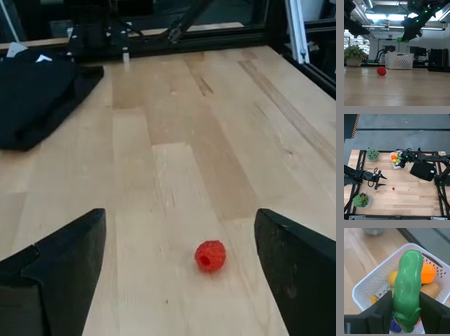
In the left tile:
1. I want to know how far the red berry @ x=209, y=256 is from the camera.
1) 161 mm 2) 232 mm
2
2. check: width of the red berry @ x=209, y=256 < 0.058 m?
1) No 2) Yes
2
